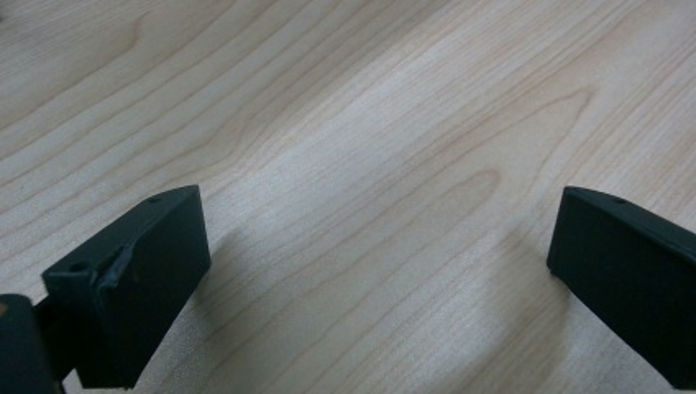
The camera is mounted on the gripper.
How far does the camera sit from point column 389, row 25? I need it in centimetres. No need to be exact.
The camera is 18 centimetres from point column 389, row 25.
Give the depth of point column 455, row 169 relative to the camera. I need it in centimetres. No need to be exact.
It's roughly 14 centimetres from the lens.
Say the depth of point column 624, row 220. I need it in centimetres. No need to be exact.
That's 7 centimetres.
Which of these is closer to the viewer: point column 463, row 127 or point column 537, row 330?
Pretty sure it's point column 537, row 330.
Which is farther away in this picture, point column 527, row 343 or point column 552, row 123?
Point column 552, row 123, by depth.
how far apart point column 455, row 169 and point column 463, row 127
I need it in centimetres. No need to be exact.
2 centimetres or so.
